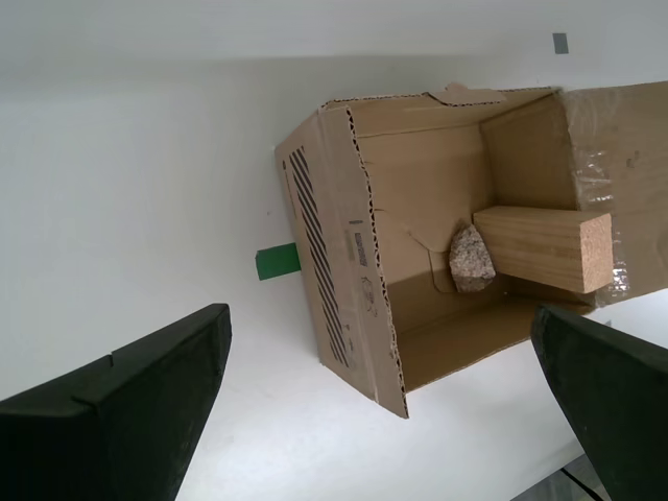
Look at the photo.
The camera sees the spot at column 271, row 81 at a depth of 0.351 meters.
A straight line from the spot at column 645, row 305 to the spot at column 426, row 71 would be 0.438 meters long.
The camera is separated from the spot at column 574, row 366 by 0.089 meters.
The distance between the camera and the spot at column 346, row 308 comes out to 0.276 meters.
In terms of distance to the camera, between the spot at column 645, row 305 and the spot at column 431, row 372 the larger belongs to the spot at column 645, row 305.
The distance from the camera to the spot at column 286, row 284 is 0.356 meters.
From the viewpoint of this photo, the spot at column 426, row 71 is 0.417 meters away.
